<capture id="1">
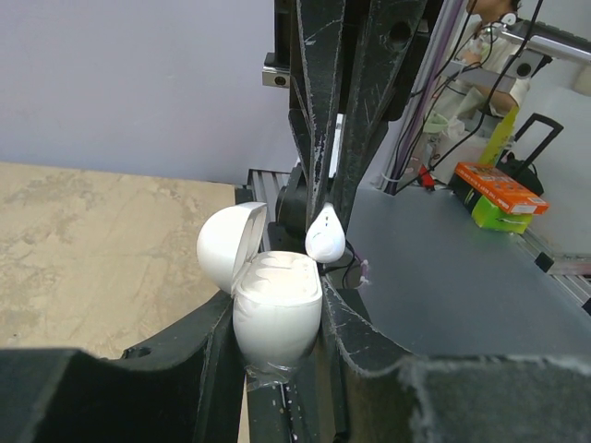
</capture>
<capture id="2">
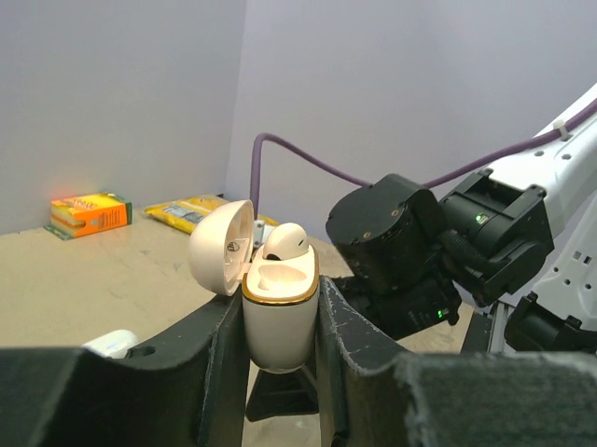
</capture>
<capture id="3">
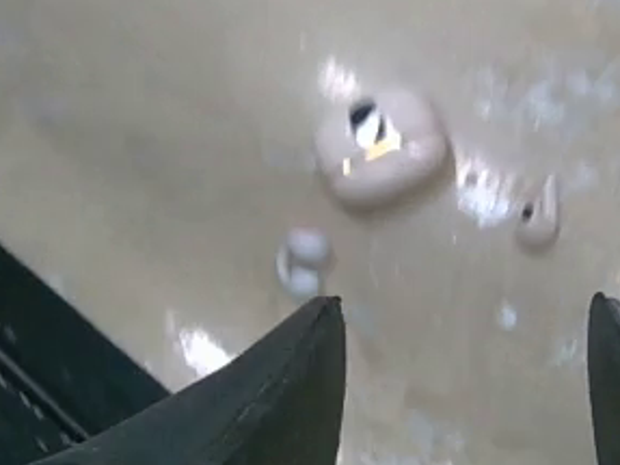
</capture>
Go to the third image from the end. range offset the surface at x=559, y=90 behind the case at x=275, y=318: 1910 mm.
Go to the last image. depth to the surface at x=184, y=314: 380 mm.
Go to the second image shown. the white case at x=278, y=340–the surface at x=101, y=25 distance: 723 mm.
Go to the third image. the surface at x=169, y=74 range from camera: 412 mm.
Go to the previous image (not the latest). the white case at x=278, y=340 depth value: 102 mm.
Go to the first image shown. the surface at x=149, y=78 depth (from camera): 604 mm.
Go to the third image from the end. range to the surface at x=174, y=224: 553 mm.
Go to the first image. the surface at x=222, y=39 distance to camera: 590 mm.
